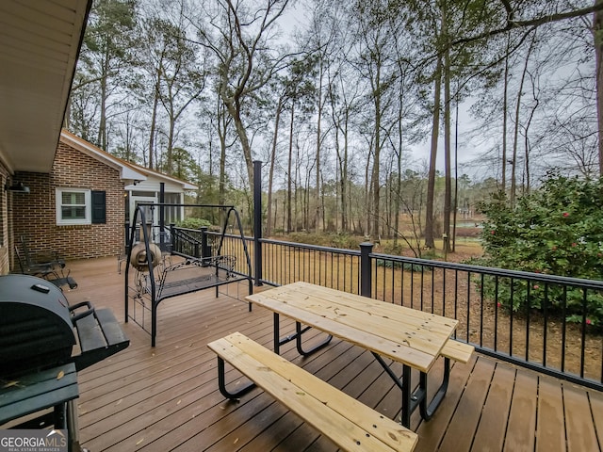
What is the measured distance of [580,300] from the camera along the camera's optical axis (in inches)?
134

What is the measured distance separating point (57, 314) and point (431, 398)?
2403 millimetres

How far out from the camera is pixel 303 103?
1383 cm

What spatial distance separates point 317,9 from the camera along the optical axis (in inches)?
384

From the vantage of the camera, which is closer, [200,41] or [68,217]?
[68,217]

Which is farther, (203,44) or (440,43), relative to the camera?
(203,44)

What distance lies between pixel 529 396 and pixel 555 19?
5.65 metres

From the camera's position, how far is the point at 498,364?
2.37 metres

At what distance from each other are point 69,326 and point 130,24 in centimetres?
1389

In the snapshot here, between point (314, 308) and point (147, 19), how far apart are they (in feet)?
46.3

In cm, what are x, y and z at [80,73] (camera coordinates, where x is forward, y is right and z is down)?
(1104, -936, -644)

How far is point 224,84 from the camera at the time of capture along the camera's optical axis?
10.7 metres

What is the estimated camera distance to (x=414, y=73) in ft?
18.3

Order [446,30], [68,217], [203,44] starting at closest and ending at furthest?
[446,30], [68,217], [203,44]

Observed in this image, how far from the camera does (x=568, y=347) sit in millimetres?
3475

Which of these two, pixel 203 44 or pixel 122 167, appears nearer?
pixel 122 167

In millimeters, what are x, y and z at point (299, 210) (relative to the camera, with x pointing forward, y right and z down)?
(20156, -182, -1202)

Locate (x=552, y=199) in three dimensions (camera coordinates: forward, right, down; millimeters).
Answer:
(3830, 3690, -395)

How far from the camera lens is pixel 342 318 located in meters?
1.83

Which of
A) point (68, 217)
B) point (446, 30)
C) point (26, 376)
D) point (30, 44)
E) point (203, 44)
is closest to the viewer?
point (26, 376)

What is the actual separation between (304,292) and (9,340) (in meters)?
1.82

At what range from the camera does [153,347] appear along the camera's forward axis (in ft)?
8.54

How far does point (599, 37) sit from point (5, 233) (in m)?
10.1
